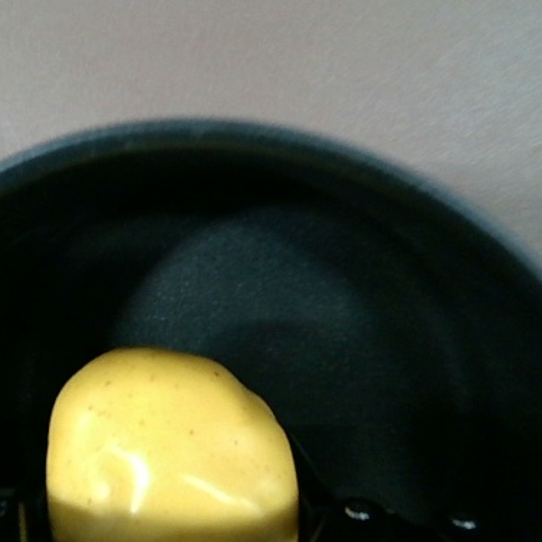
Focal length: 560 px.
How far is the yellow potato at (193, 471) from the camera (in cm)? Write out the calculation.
True span ≈ 5.3 cm
Edge pixels: (46, 471), (295, 471)
Apparent span = 295 - 46 = 249 px
Depth = focal length × true span / apparent span = 560 × 5.3 / 249 = 11.9 cm
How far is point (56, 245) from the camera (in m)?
0.176
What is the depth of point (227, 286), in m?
0.180
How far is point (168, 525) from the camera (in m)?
0.109
